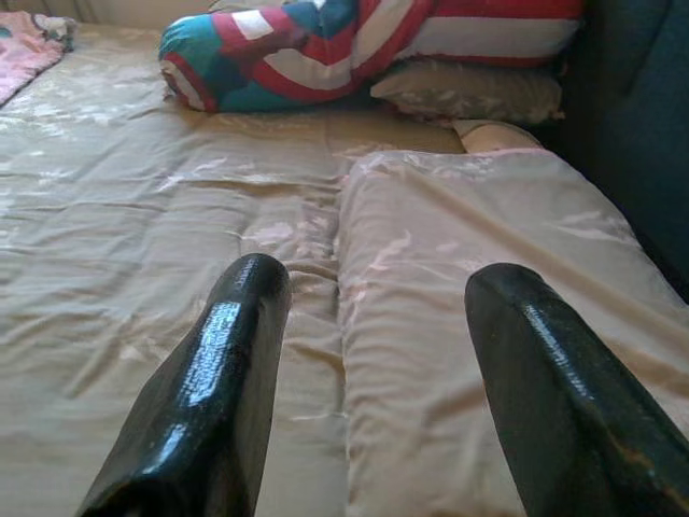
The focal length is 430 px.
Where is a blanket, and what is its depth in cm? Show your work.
Location: (303, 53)
Opposite edges: (162, 70), (577, 22)
Size in pixels = sqrt((577 - 162)**2 + (70 - 22)**2) = 418 px
True size ~ 86.5 cm
Distance from the camera = focal length * true size / size in pixels = 430 * 86.5 / 418 = 89.0 cm
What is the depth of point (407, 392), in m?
0.360
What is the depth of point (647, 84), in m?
0.725
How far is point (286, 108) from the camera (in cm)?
99.4
